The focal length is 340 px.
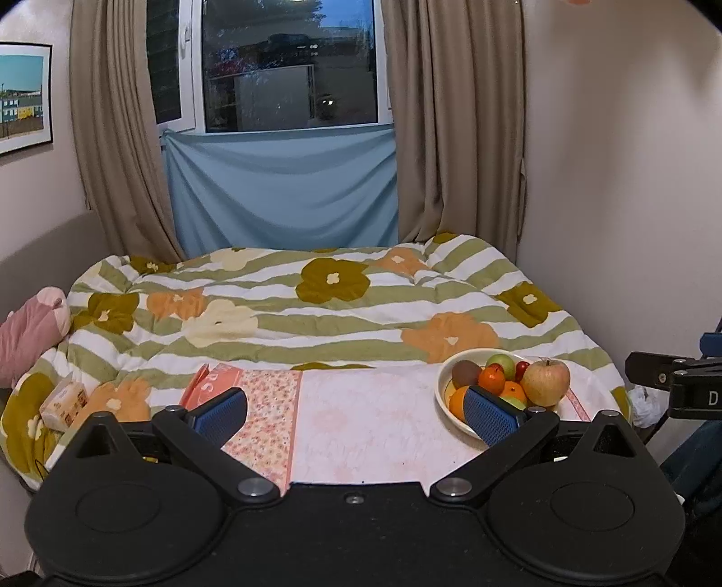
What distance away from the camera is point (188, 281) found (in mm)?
1255

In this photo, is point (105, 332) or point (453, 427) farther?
point (105, 332)

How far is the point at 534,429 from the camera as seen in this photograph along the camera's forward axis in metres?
0.082

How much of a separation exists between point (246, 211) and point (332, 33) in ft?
3.285

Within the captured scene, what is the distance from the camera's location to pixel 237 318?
3.351 ft

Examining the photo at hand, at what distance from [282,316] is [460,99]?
1.126 m

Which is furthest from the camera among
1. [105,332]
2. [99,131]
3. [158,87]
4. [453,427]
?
[158,87]

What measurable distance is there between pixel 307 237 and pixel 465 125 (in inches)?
36.58

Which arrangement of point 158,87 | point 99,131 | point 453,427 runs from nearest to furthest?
point 453,427 → point 99,131 → point 158,87

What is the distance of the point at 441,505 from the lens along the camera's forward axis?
57mm

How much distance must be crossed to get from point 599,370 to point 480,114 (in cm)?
117.1

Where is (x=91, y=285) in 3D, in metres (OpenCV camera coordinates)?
(-1.036, -0.114, 1.019)

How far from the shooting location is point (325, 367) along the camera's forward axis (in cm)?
84.9

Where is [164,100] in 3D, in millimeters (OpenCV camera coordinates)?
(-939, -1049, 1207)

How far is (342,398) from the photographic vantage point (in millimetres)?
507

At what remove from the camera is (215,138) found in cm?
135.4

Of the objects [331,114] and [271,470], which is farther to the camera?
[331,114]

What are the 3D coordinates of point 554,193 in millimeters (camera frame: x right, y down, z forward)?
(843, -511, 1178)

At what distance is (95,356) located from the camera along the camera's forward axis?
78.1cm

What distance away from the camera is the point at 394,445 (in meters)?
0.428

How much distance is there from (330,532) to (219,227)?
174.4cm

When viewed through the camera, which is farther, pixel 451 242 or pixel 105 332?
pixel 451 242

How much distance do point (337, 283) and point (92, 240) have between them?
1200 mm
